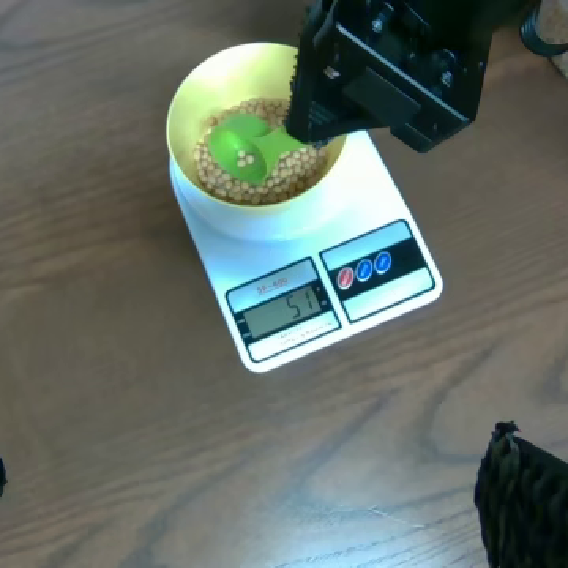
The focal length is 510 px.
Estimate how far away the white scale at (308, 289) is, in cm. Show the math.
Real span ~ 15.0 cm
Edge pixels: (208, 275), (402, 198)
Apparent span = sqrt((402 - 208)**2 + (275 - 198)**2) = 209 px
Distance from the camera = focal length * real span / apparent span = 510 * 15.0 / 209 = 36.6 cm
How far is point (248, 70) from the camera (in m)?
0.36
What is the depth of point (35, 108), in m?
0.45
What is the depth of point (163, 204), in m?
0.41
